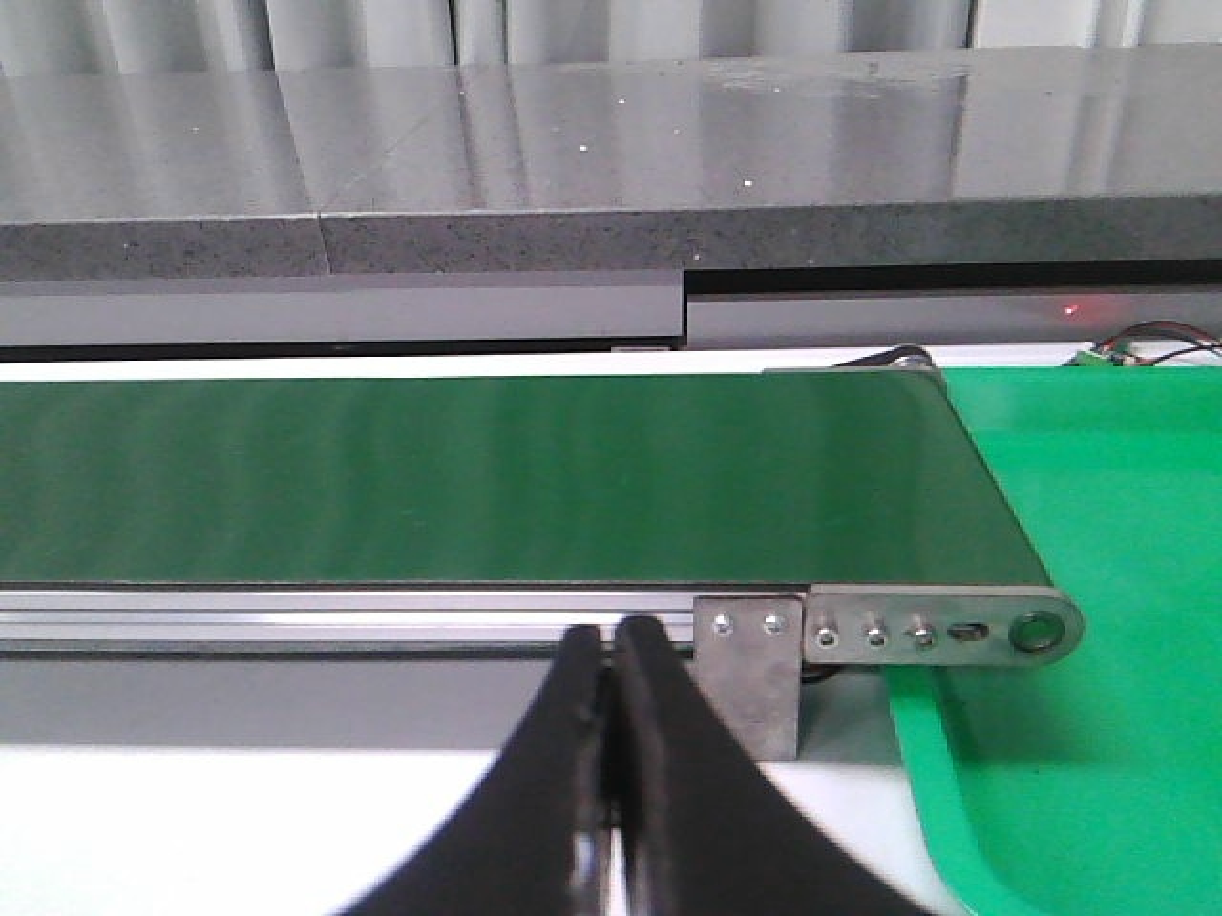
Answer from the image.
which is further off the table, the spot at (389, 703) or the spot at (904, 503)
the spot at (904, 503)
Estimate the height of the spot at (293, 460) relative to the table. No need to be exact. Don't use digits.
seven centimetres
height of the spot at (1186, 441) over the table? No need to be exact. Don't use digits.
zero centimetres
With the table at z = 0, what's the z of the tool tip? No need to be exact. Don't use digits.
seventeen centimetres
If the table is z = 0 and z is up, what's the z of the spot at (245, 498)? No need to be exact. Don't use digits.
seven centimetres
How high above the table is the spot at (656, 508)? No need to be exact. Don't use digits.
seven centimetres
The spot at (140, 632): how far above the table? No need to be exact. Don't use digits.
five centimetres
